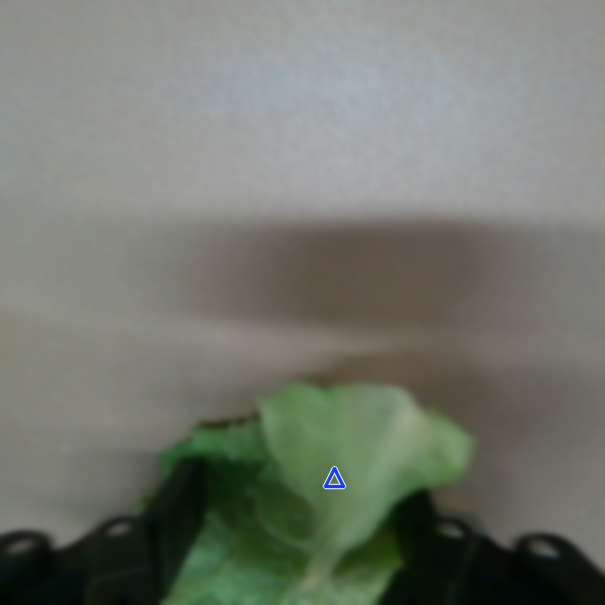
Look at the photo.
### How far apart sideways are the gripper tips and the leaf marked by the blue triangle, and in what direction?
0.010 m right

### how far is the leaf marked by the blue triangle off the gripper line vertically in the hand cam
0.023 m up

